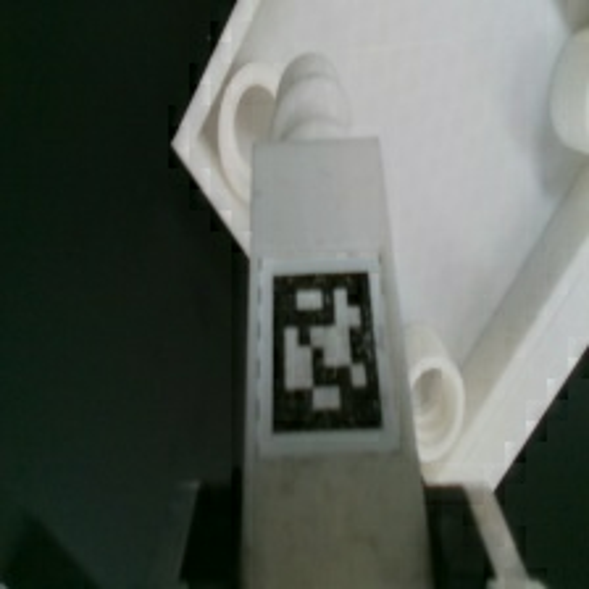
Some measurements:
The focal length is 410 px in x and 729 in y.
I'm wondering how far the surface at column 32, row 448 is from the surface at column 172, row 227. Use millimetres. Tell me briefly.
106 millimeters
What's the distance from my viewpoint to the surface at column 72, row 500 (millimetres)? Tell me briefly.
234 millimeters.
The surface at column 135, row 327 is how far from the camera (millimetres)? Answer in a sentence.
I'd say 218 millimeters.
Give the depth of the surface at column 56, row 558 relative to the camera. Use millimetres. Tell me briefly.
About 240 millimeters from the camera.
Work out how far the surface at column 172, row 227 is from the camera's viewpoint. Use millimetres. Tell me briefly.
209 millimeters or so.
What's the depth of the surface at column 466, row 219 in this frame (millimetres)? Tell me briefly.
Depth: 217 millimeters.
